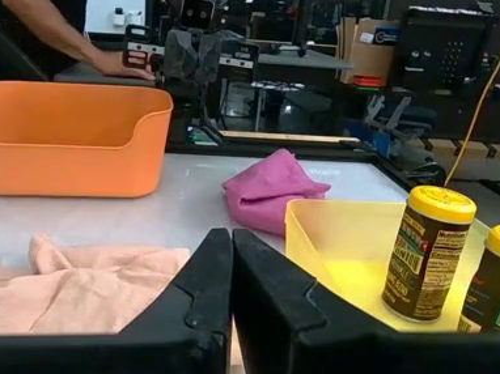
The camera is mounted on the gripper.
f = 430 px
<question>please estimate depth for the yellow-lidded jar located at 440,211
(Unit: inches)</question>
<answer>Roughly 12.8 inches</answer>
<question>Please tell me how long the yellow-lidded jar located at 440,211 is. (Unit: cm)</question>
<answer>Roughly 11.4 centimeters</answer>
